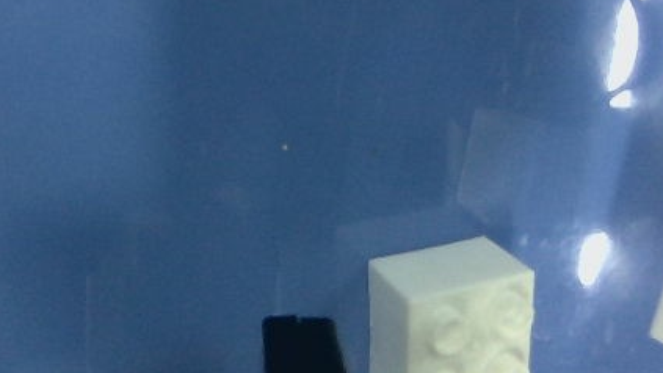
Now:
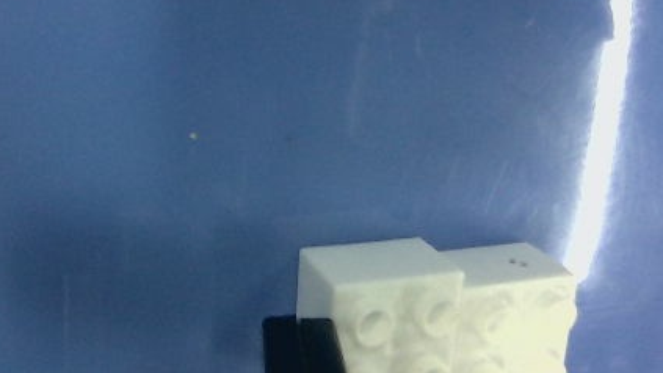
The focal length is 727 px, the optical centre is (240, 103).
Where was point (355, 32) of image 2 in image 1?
[426, 46]
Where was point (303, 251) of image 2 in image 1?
[371, 262]
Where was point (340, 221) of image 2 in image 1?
[409, 231]
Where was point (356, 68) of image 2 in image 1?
[427, 81]
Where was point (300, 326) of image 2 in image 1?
on the gripper
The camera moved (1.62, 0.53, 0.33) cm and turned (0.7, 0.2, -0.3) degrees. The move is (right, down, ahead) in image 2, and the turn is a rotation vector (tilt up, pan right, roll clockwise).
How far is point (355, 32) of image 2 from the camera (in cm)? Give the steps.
Same point in image 1: (426, 46)
Lens distortion: small
With the camera's turn undone = (426, 46) rotated by (-0.7, -0.2, 0.3) degrees = (423, 56)
Parallax in x = 423 − 355 = 68 px
Pixels from centre = 423 − 240 = 183 px
Depth = (focal length × move right − pixels from centre × move ahead) / parallax = (727 × 1.62 − 183 × 0.33) / 68 = (1177.74 − 60.39) / 68 = 1117.35 / 68 = 16.4 cm
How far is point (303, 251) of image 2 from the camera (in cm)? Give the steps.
Same point in image 1: (371, 262)
Lens distortion: small
With the camera's turn undone = (371, 262) rotated by (-0.7, -0.2, 0.3) degrees = (368, 272)
Parallax in x = 368 − 303 = 65 px
Pixels from centre = 368 − 240 = 128 px
Depth = (focal length × move right − pixels from centre × move ahead) / parallax = (727 × 1.62 − 128 × 0.33) / 65 = (1177.74 − 42.24) / 65 = 1135.5 / 65 = 17.5 cm
